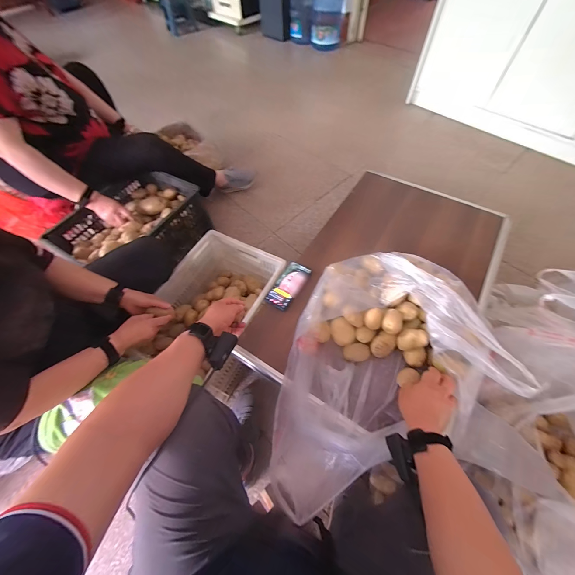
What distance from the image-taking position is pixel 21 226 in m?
1.212

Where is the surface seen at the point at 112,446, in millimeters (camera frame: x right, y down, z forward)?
(-201, 183, 291)

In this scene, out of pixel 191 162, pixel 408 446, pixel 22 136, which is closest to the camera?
pixel 408 446

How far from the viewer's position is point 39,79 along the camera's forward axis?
794 millimetres

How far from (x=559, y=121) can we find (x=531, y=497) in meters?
1.892

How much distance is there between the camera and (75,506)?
24.5 centimetres

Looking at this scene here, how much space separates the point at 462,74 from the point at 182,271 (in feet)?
6.729

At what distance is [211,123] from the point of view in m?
1.855

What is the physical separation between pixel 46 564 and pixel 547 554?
35.28 inches

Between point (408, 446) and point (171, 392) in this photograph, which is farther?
point (408, 446)

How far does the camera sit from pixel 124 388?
330 millimetres

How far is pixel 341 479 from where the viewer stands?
50.2 cm

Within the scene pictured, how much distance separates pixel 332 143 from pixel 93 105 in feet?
4.355

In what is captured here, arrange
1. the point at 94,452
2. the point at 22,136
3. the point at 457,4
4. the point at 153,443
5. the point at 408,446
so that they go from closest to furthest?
the point at 94,452, the point at 153,443, the point at 408,446, the point at 22,136, the point at 457,4

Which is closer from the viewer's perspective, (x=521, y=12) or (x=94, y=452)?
(x=94, y=452)

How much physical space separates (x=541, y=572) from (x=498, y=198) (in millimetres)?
1472

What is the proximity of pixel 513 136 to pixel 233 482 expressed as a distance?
227.9cm

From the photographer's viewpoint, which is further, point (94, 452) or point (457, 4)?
point (457, 4)

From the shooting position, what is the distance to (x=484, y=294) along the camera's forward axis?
2.475 feet

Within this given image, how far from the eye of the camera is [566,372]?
59.2 cm

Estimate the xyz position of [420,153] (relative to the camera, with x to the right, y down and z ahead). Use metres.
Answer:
(0.822, -0.830, 1.569)

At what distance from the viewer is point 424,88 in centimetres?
173.9

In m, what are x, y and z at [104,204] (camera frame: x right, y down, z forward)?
(-0.671, -0.305, 0.928)
